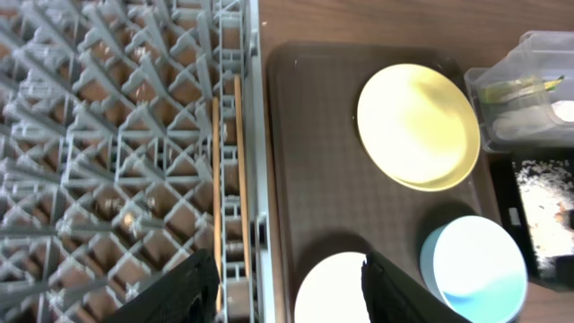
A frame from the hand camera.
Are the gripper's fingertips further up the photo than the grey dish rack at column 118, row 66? no
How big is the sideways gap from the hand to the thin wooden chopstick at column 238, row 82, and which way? left by 2.6in
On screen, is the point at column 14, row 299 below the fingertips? yes
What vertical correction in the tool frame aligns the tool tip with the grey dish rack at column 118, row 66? up by 0.8in
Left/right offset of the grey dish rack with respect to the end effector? left by 8.3in
